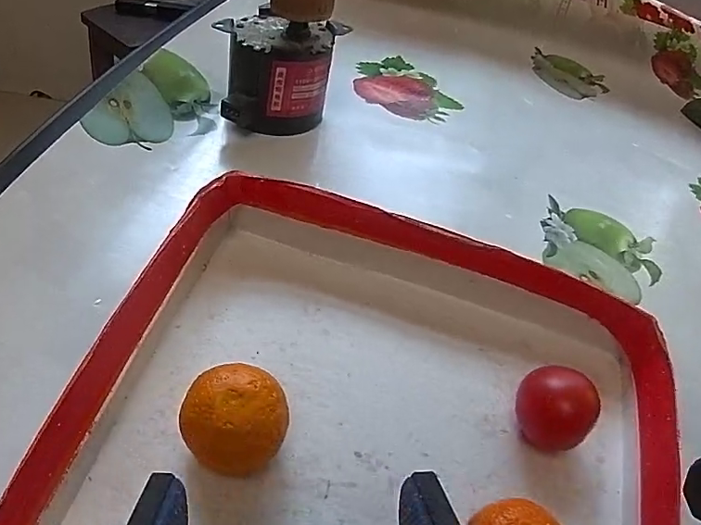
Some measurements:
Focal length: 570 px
Seen from the camera, does reaching the tomato near (x=559, y=406) from its right put the hand between the orange near (x=235, y=411) and the tomato near (x=559, y=406)?
no
After releasing the tomato near (x=559, y=406), which way in the camera image should the wrist move to get to the orange near (x=235, y=411), left or right?
left
